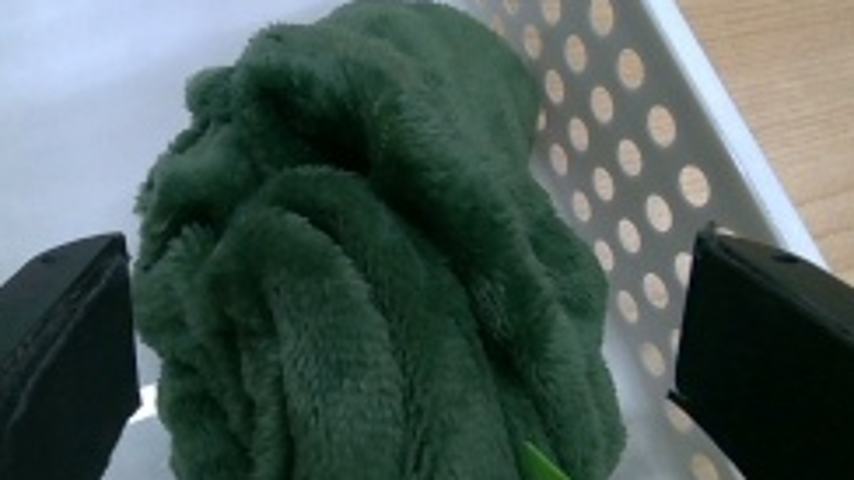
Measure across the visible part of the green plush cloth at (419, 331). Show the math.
Actual size ≈ 9.7 cm
Edges: (162, 398), (606, 284)
Apparent size = sqrt((606 - 162)^2 + (398 - 284)^2) = 458 px
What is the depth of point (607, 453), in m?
0.14
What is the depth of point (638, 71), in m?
0.16
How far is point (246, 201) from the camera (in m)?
0.13
